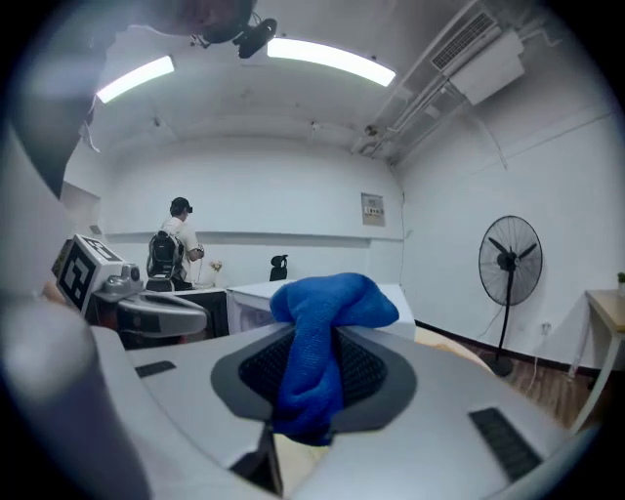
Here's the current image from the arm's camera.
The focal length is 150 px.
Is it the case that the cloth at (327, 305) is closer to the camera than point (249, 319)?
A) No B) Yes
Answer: B) Yes
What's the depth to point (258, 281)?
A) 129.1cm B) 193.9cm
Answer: B) 193.9cm
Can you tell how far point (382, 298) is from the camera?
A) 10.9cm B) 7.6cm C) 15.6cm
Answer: A) 10.9cm
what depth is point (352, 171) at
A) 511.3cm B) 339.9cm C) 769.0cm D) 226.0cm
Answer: D) 226.0cm
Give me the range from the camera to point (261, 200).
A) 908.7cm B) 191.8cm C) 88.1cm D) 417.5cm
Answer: B) 191.8cm
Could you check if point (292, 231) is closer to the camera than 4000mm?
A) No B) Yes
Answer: B) Yes
